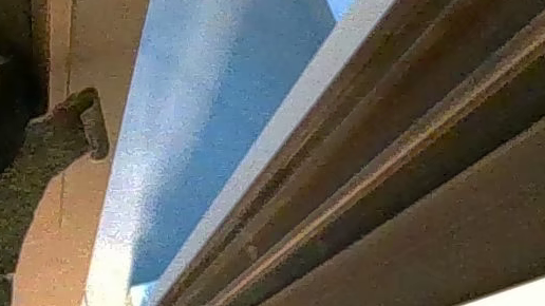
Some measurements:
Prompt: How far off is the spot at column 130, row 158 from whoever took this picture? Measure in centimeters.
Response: Around 126.1 cm.

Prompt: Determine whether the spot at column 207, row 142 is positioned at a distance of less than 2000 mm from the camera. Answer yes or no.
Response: Yes.

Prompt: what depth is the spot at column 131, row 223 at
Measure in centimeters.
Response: Depth: 122.8 cm.

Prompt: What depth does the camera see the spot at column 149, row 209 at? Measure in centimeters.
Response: Close to 124.4 cm.

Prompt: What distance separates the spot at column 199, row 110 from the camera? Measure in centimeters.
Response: Somewhere near 133.6 cm.

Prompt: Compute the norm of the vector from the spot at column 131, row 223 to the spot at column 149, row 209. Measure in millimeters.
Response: Roughly 40 mm in a straight line.

